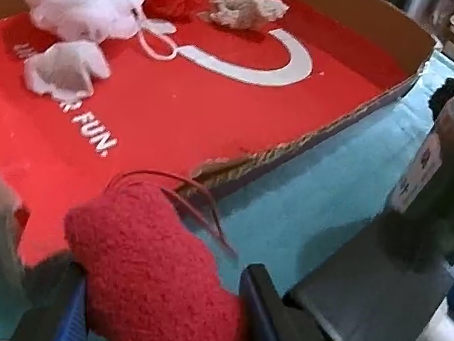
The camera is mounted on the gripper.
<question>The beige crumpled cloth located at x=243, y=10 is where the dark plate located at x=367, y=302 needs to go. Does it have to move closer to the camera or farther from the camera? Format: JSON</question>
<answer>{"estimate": "farther"}</answer>
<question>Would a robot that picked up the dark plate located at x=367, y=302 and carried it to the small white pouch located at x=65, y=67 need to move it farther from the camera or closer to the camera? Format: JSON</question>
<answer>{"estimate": "farther"}</answer>
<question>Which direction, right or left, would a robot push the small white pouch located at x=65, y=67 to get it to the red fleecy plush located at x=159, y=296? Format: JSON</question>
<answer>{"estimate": "right"}</answer>
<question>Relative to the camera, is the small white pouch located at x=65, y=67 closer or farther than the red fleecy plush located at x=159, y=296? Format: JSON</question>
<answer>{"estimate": "farther"}</answer>
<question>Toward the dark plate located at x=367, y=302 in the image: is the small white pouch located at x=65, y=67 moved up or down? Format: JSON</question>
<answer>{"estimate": "down"}</answer>
